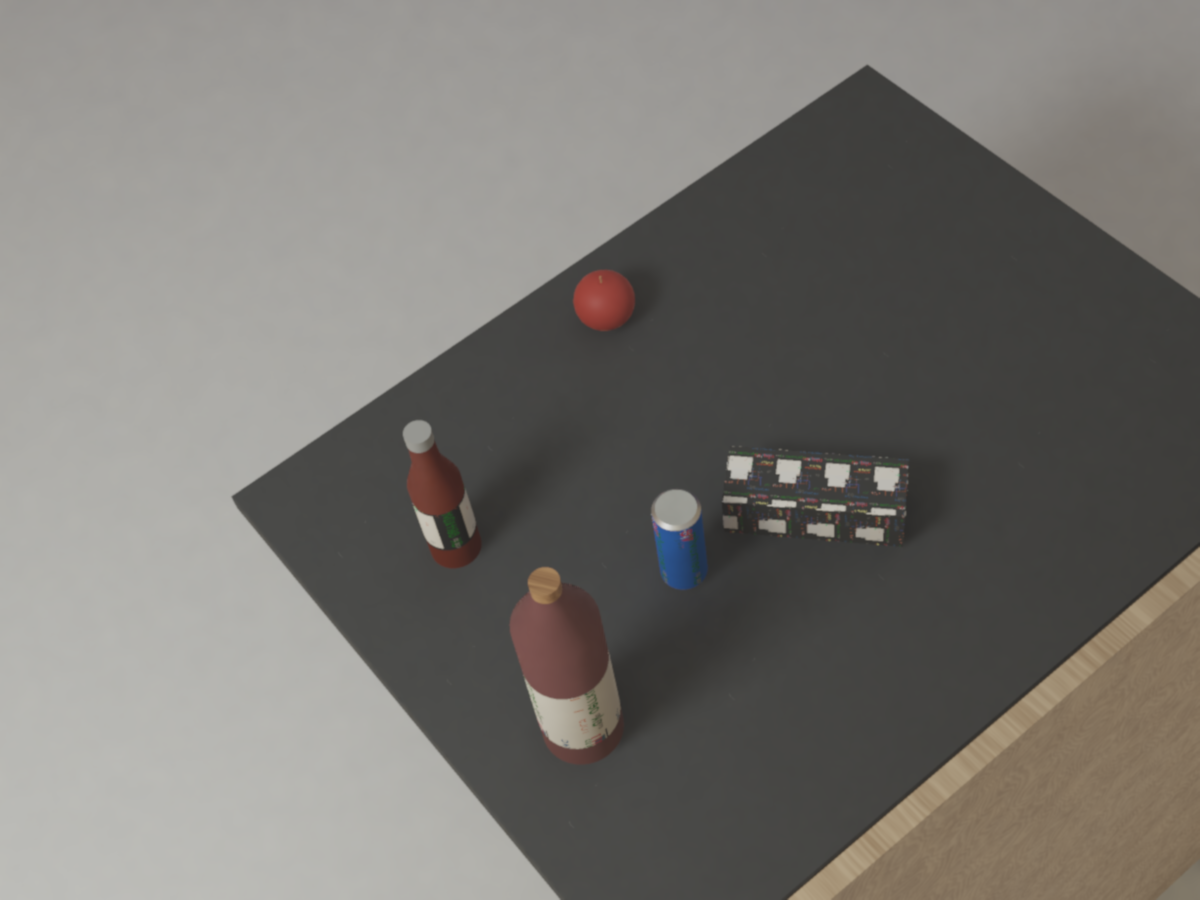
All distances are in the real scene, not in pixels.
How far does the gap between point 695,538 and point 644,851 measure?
33.2cm

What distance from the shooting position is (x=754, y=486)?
188.7 centimetres

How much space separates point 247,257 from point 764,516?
5.188 feet

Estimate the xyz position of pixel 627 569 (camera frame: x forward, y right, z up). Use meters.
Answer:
(1.920, 0.031, -0.135)

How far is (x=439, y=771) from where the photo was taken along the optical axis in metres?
2.526

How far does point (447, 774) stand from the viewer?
2.522 m

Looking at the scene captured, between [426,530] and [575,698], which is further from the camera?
[426,530]

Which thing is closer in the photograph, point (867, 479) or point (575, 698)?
point (575, 698)

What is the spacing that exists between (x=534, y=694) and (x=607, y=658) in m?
0.082

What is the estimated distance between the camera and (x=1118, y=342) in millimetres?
2024

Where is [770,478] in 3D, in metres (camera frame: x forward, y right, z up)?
(1.891, 0.190, -0.032)

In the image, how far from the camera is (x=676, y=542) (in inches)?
71.20

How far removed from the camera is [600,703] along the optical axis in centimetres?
170.0

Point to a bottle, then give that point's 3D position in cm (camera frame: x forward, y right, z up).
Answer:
(567,668), at (161.2, -3.1, -20.8)

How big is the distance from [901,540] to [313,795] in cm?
107.9

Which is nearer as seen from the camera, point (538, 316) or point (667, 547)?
point (667, 547)

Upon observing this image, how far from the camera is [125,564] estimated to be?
2.797 m

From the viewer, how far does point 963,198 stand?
2.178 metres
